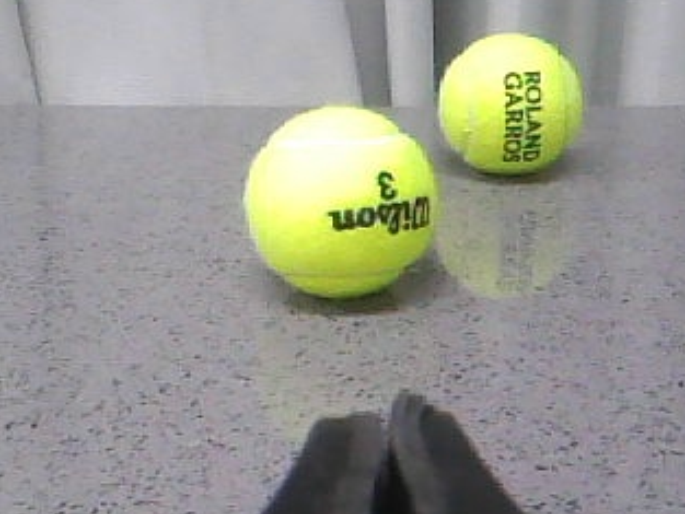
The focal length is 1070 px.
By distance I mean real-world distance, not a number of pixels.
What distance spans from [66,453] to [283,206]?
0.11 meters

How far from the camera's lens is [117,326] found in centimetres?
37.6

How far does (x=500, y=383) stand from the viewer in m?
0.33

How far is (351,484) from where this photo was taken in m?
0.10

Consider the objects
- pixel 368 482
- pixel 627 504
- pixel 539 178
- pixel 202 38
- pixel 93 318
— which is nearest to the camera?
pixel 368 482

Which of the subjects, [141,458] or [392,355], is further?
[392,355]

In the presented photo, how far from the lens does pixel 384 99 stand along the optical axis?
665 mm

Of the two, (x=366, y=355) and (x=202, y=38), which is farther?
(x=202, y=38)

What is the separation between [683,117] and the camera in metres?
0.61

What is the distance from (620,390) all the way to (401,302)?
0.09 metres

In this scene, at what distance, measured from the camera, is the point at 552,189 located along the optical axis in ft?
1.64

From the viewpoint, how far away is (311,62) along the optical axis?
2.117ft

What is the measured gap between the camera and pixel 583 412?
31.2 cm

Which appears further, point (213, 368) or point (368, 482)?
point (213, 368)

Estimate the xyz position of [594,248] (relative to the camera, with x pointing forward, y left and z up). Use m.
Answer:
(0.429, -0.101, 0.004)

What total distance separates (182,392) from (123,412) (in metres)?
0.02

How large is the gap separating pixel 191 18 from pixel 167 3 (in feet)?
0.05

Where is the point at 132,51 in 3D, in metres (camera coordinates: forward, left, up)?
(0.652, 0.127, 0.124)

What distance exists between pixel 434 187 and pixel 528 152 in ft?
0.43

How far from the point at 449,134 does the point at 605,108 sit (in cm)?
16.8

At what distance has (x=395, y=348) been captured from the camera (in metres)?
0.35

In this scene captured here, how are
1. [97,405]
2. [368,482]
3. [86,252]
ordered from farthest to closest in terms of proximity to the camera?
[86,252]
[97,405]
[368,482]

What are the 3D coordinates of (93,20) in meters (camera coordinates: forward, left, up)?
(0.646, 0.149, 0.141)
